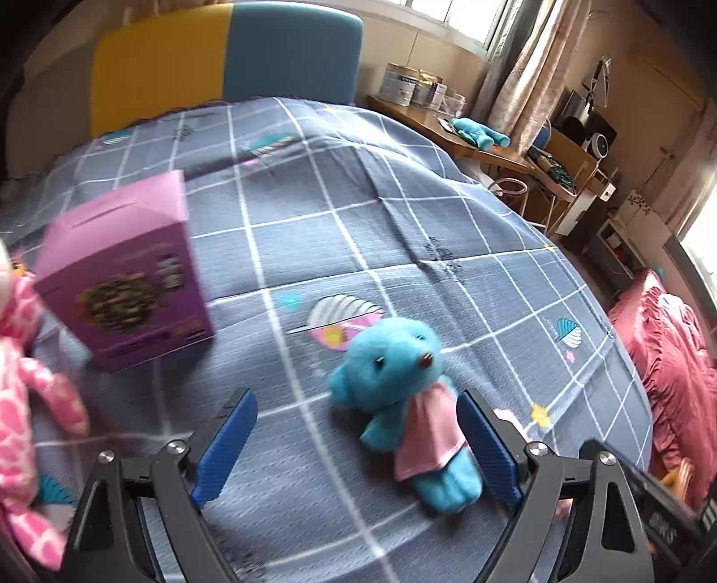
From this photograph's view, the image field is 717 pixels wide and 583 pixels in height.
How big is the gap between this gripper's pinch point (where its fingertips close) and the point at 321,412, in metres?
0.073

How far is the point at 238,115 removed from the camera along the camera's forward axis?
1.306 feet

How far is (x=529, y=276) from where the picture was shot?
0.359 m

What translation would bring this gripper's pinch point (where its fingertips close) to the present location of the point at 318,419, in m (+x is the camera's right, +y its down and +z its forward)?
(-0.027, 0.041, 0.055)

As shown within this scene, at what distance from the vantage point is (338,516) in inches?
5.78

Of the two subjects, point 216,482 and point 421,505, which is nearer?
point 216,482

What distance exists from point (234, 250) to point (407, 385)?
21.3 centimetres

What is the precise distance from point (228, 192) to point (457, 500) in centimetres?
40.5

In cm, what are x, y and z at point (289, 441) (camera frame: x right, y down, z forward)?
(-4.6, 8.8, 17.0)

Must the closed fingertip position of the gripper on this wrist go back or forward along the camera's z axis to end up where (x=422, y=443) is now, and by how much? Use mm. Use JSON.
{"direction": "forward", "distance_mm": 31}

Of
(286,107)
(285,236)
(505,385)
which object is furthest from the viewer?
(286,107)

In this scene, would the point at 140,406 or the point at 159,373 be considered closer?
the point at 140,406

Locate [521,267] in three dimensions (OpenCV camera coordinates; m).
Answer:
(0.255, -0.071, 0.366)

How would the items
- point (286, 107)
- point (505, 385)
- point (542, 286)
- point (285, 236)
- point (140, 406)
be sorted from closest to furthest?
point (140, 406) < point (505, 385) < point (285, 236) < point (542, 286) < point (286, 107)

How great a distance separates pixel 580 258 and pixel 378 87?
207.2cm

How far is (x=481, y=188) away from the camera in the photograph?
0.522 m

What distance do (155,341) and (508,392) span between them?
30.7 cm

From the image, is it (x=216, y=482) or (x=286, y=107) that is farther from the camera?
(x=286, y=107)

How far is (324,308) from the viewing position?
0.236 m

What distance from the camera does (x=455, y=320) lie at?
0.888 ft

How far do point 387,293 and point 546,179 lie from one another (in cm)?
147.0

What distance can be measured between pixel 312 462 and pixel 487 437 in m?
0.128

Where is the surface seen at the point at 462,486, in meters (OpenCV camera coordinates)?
(0.071, 0.117, 0.149)

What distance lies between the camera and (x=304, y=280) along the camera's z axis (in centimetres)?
25.1

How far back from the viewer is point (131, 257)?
0.329 feet

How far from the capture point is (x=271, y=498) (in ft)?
0.469

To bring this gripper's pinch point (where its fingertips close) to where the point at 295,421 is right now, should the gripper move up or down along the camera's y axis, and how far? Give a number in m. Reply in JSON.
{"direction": "down", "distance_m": 0.042}
